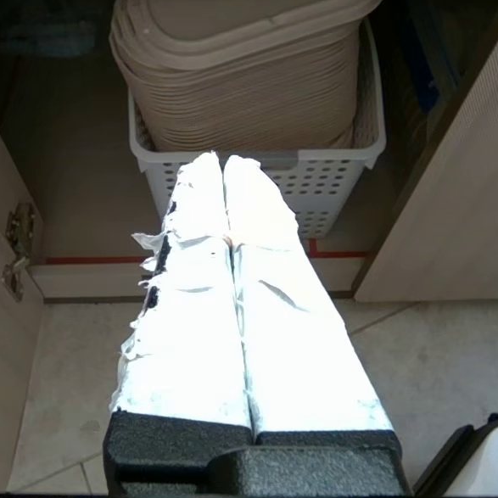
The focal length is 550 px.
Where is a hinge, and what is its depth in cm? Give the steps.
Position in the image: (22, 218)
Edges: (11, 293), (23, 203)
Size in pixels = √((23 - 11)² + (293 - 203)²) = 91 px
Real size ≈ 10.8 cm
Depth = focal length × real size / size in pixels = 550 × 10.8 / 91 = 65.3 cm
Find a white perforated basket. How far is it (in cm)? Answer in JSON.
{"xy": [316, 174], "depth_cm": 58.1}
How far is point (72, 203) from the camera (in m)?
0.77
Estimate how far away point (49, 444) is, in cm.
67.8
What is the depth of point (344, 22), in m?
0.47
